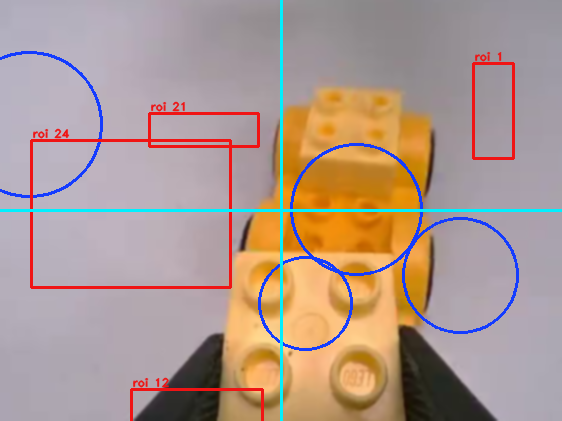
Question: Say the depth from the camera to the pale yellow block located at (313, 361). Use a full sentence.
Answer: From the viewpoint of this photo, the pale yellow block located at (313, 361) is 8.4 cm away.

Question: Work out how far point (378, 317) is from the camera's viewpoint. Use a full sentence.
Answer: The camera depth at point (378, 317) is 8.7 cm.

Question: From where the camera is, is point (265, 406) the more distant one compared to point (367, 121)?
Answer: no

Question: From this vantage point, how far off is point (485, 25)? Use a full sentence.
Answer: Point (485, 25) appears at a camera distance of 25.3 cm.

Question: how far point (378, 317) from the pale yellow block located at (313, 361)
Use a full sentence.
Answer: The distance from point (378, 317) to the pale yellow block located at (313, 361) is 1.4 cm.

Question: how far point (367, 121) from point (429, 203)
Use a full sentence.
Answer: Between point (367, 121) and point (429, 203), the distance is 4.9 cm.

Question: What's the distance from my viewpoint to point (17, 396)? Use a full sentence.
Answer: Relative to the camera, point (17, 396) sits at a depth of 15.7 cm.

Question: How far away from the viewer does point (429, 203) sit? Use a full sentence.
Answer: Point (429, 203) has a depth from the camera of 18.6 cm.

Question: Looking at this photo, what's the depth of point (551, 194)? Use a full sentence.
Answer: From the viewpoint of this photo, point (551, 194) is 18.4 cm away.

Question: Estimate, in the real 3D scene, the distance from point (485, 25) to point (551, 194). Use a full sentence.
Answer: The segment joining point (485, 25) and point (551, 194) has a length of 12.0 cm.

